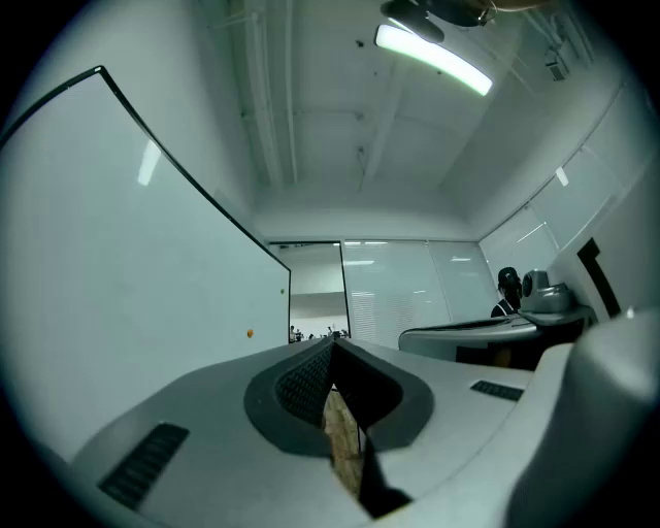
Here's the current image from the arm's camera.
A straight line from the surface at 310,152 to the surface at 372,261 would be 1.73 meters long.
From where the picture was taken, the surface at 372,261 is about 1.80 meters away.
Between the surface at 296,177 and the surface at 348,261, the greater distance from the camera belongs to the surface at 296,177.
A straight line from the surface at 352,245 to the surface at 296,177 would be 1.30 meters long.
The vector from the surface at 348,261 to the surface at 323,138 has a length of 1.67 meters.
Between the surface at 310,152 and the surface at 304,123, the one lying at greater depth is the surface at 310,152.
